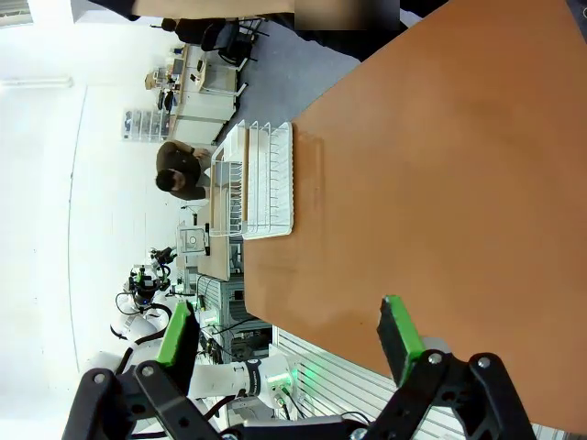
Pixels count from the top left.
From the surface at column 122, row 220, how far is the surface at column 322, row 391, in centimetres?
509.2 centimetres

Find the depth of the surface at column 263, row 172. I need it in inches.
35.8 inches

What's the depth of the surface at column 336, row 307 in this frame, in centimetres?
68.7 centimetres

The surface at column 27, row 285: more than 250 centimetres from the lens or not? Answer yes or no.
yes

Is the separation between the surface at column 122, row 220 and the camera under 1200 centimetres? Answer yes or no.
yes

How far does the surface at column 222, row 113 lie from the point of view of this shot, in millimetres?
4703 millimetres

